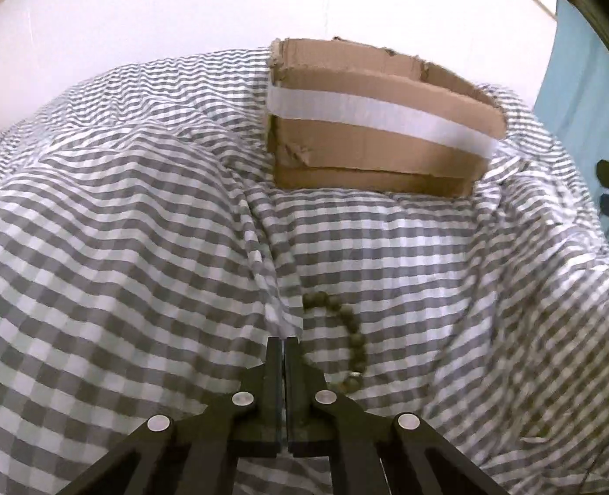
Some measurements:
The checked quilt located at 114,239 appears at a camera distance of 139 millimetres.
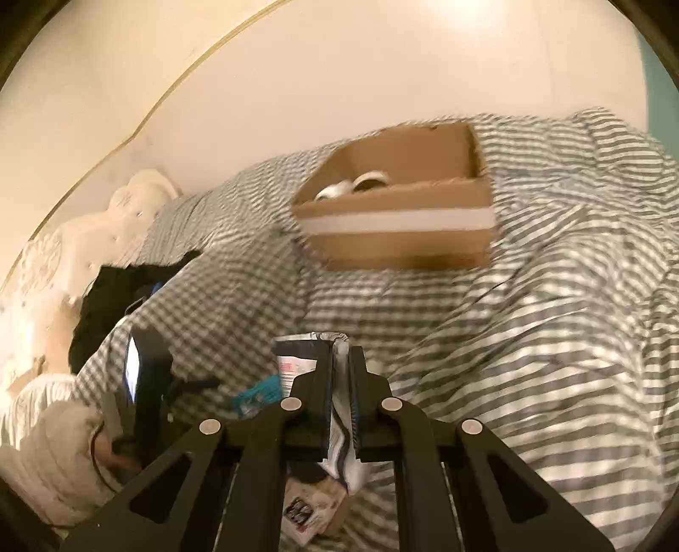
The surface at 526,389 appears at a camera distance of 146 millimetres.
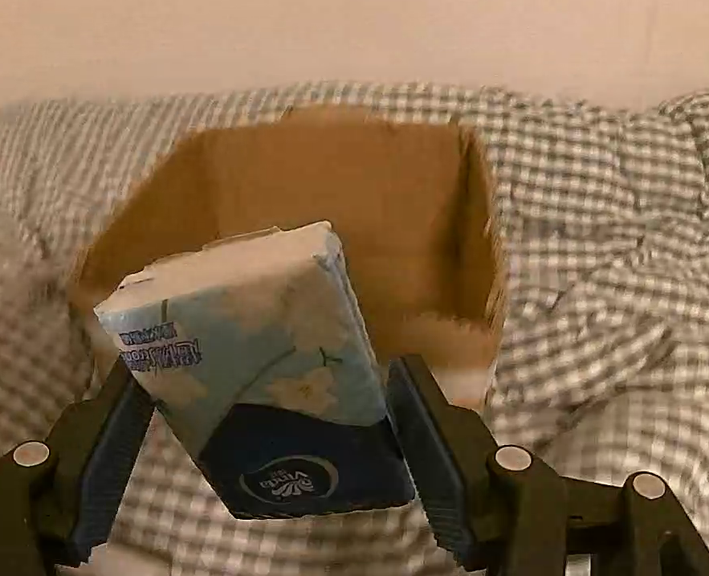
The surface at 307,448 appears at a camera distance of 104 millimetres.
